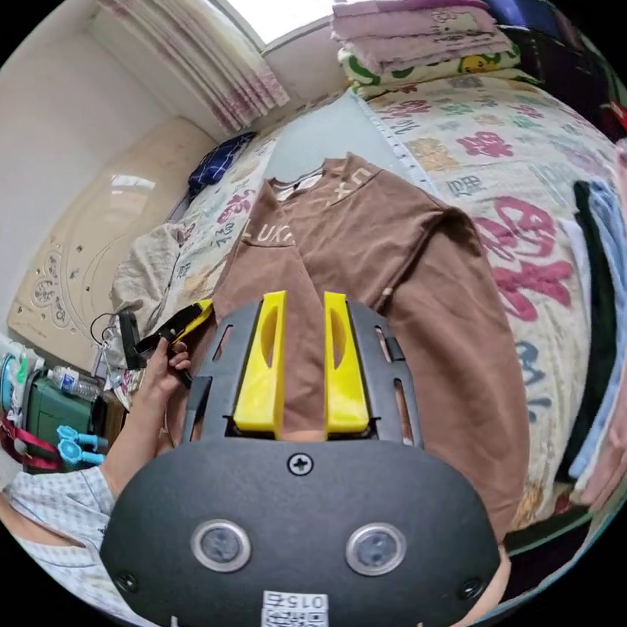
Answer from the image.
[request] I need the actual distance from the point at <223, 401> to the point at <111, 257>, not the on-screen one. Answer in inches.
[reply] ~60.4 in
[request] the camera and the point at <371, 170> less than 10 in apart?
[reply] nope
[request] Tell me the distance from the viewpoint to the point at <449, 201>. Answer in inches.
[reply] ~14.2 in
